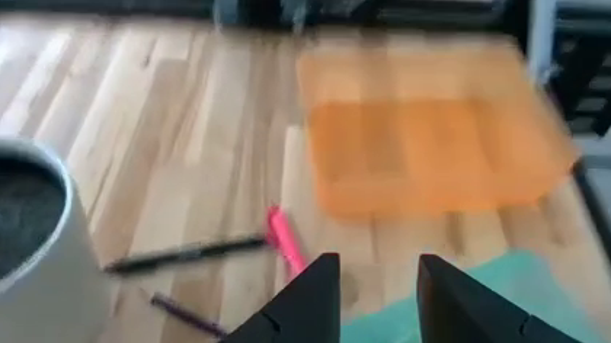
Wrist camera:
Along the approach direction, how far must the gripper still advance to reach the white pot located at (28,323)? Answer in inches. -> about 5.8 in
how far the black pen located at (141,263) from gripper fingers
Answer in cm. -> about 36.2 cm
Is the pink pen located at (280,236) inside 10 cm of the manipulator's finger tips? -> no
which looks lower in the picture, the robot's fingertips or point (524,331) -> point (524,331)
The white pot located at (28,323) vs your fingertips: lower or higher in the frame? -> lower
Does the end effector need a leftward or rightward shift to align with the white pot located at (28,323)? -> left
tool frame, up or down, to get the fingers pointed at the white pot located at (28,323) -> down
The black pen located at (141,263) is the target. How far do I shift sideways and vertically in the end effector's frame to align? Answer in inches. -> 7.5 in left, 5.6 in down
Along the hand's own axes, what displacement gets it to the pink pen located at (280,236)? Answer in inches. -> 2.8 in left, 5.1 in down, 11.9 in forward
